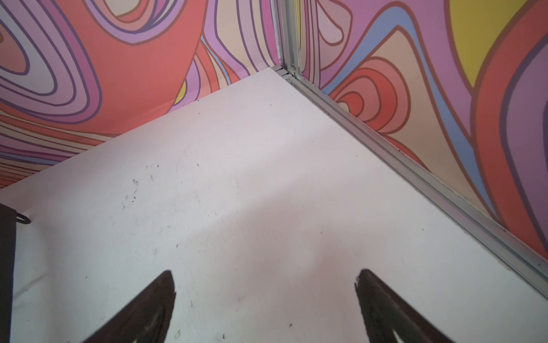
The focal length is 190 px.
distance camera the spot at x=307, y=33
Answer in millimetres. 368 millimetres
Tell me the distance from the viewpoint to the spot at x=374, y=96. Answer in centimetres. 27.8 centimetres
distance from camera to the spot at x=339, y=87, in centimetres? 34.7 centimetres
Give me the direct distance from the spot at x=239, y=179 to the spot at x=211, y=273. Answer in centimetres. 10.6 centimetres
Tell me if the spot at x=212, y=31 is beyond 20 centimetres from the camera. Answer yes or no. yes
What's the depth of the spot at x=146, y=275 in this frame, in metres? 0.199 metres
